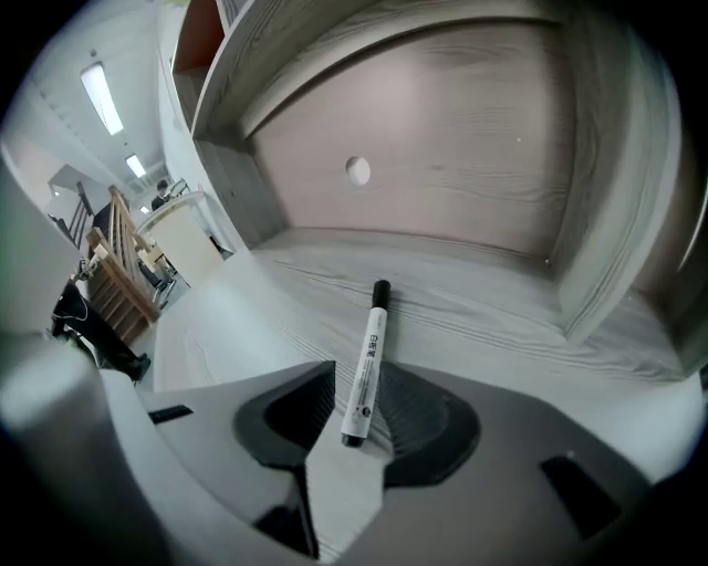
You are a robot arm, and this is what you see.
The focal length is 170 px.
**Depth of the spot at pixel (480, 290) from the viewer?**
Estimated at 15.5 centimetres.

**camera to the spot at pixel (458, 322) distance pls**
Depth: 14.3 centimetres.

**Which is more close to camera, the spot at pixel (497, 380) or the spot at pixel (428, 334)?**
Pretty sure it's the spot at pixel (497, 380).

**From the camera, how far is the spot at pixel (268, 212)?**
Close to 37.6 centimetres.

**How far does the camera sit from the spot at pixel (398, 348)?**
14.4 centimetres, roughly.

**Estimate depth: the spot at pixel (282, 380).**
7.3 centimetres.

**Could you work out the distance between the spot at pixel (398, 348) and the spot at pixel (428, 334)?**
~3.1 centimetres

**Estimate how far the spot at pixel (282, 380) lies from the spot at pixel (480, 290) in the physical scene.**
Straight line: 19.5 centimetres.

